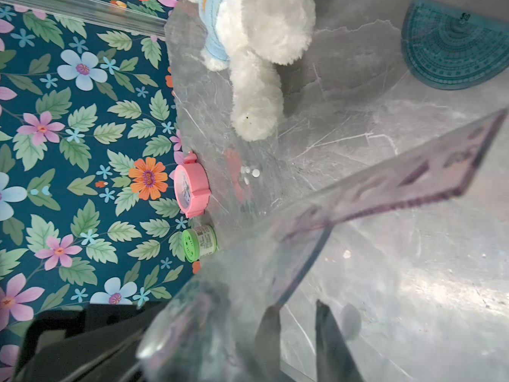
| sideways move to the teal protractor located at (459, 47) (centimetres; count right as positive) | 13.8 |
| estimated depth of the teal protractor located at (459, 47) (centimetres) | 21.1 |
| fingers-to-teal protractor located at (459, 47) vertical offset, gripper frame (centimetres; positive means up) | 8.1 |
